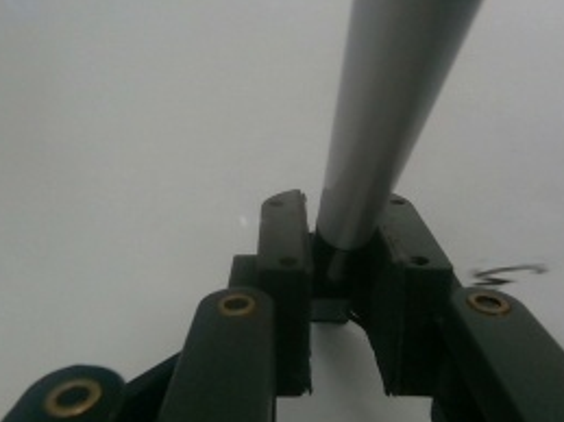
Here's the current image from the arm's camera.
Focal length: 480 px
Of the two, the whiteboard at pixel (48, 162) and the small black scribble at pixel (512, 270), which is closest to the camera?
The small black scribble.
Between the spot at pixel (334, 333) and the spot at pixel (5, 201), which is at greater depth?
The spot at pixel (5, 201).
Along the viewing direction, how far away is the spot at pixel (48, 72) (inches)?
8.2 inches.
What distance separates the spot at pixel (168, 170) from the camera (inches)?
6.3 inches.
Need the closer of the spot at pixel (9, 203) and the spot at pixel (332, 275) to the camera.
The spot at pixel (332, 275).
Can you estimate how far the small black scribble at pixel (512, 270) is from the whiteboard at pixel (48, 162) (inches)?
6.5 inches.
Give me the depth of the spot at pixel (131, 96). I need it in inches.
7.1 inches.
